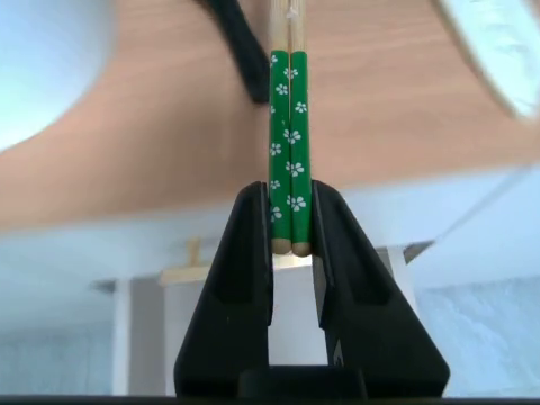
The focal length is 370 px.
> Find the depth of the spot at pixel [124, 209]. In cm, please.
The spot at pixel [124, 209] sits about 21.5 cm away.
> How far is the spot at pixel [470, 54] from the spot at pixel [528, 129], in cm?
Roughly 5.8 cm in a straight line.
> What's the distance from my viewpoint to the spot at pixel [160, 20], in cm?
It's 26.9 cm away.
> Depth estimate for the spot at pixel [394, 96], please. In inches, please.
Looks like 9.1 in.
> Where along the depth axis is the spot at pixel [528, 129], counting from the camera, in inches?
Roughly 8.7 in.
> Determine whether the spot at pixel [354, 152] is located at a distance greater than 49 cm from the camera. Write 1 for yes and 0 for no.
0
